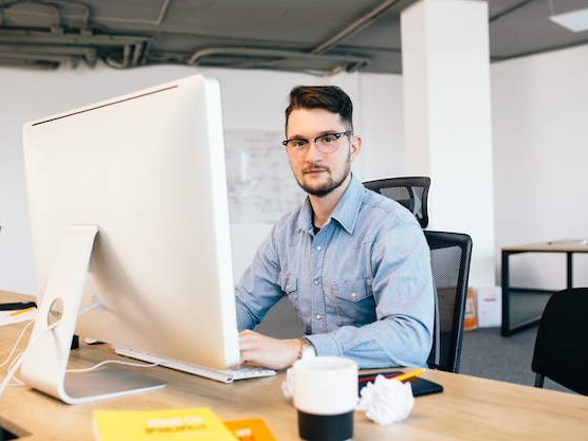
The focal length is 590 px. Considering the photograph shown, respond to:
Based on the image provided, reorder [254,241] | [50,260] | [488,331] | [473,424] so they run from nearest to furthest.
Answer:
1. [473,424]
2. [50,260]
3. [488,331]
4. [254,241]

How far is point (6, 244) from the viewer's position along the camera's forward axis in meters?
5.57

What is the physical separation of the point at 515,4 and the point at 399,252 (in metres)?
4.29

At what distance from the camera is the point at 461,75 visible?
4.68 m

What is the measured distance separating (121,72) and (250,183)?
1.74m

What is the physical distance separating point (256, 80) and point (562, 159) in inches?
132

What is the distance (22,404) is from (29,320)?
2.98 feet

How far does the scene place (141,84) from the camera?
240 inches

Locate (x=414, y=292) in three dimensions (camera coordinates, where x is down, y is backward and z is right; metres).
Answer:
(0.16, -1.28, 0.26)

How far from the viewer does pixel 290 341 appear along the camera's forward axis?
118 cm

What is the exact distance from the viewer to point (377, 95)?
6.92 meters

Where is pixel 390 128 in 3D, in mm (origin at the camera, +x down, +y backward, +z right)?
(-1085, -6955, 1141)

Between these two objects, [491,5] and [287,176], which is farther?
[287,176]

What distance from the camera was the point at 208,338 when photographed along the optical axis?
902 millimetres

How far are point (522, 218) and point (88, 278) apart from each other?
6061 millimetres

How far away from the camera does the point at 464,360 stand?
3.79m

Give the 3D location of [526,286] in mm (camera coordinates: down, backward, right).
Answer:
(721, -6488, 2554)

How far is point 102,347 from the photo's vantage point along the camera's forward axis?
4.81ft

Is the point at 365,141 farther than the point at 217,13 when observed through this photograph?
Yes

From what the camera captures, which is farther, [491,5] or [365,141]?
[365,141]

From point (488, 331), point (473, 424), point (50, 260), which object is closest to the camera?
point (473, 424)

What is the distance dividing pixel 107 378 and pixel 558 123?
19.7 ft

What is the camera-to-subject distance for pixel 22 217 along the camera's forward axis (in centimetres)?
561
